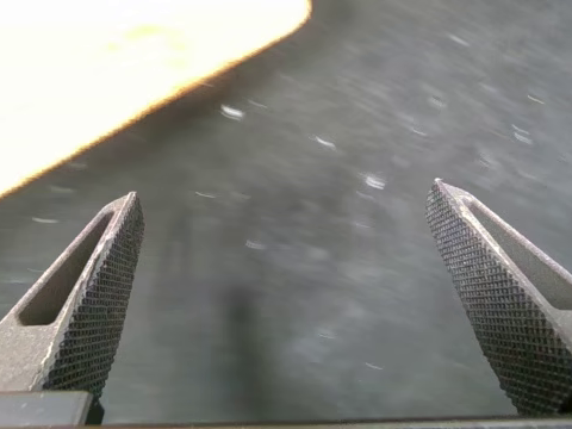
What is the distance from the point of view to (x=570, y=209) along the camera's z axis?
0.242 metres

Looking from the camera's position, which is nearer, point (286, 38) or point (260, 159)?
point (260, 159)

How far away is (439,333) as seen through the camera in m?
0.205

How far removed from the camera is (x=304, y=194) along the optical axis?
215 mm

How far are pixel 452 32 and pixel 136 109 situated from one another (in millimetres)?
214

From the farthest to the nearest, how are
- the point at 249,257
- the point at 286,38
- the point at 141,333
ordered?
the point at 286,38 → the point at 249,257 → the point at 141,333

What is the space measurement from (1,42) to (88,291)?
7.94 inches

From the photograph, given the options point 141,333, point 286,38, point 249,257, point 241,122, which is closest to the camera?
point 141,333

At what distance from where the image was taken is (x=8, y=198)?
18.7 centimetres

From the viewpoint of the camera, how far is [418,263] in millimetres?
215

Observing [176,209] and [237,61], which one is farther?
[237,61]

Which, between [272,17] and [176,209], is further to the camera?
[272,17]

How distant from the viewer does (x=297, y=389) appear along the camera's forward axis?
18.5cm

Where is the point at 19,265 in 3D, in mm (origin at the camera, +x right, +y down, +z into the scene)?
(-131, 25, 178)

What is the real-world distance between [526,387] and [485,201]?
168mm

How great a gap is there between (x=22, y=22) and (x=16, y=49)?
1.9 centimetres

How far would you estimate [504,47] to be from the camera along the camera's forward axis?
27.1 centimetres

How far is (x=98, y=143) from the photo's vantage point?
204mm

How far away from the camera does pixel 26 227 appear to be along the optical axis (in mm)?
184

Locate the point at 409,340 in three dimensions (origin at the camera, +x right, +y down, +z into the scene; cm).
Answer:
(6.2, 6.4, 20.1)

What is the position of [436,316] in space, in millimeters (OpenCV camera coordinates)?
(78, 53, 208)

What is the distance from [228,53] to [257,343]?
0.534ft

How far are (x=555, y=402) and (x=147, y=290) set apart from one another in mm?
162
